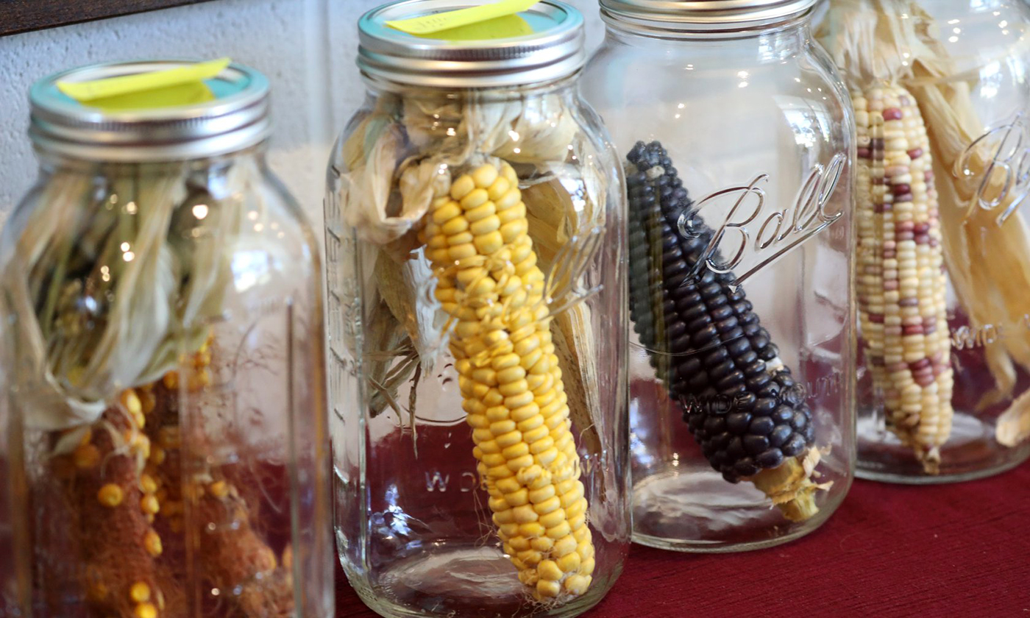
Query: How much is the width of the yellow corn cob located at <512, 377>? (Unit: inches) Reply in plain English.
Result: The width of the yellow corn cob located at <512, 377> is 1.6 in.
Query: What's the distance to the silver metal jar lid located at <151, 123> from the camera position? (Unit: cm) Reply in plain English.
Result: The silver metal jar lid located at <151, 123> lies at roughly 68.3 cm from the camera.
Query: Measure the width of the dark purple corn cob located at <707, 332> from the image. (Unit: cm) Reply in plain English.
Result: Measured across, the dark purple corn cob located at <707, 332> comes to 5.1 cm.
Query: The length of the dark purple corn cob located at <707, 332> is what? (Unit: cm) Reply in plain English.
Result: In the real world, the longest dimension of the dark purple corn cob located at <707, 332> is about 17.9 cm.
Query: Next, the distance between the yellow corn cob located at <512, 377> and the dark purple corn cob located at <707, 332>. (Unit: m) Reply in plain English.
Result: The Euclidean distance from the yellow corn cob located at <512, 377> to the dark purple corn cob located at <707, 332> measures 0.124 m.
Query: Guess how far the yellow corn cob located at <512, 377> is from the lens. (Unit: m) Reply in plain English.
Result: From the lens, the yellow corn cob located at <512, 377> is about 0.775 m away.
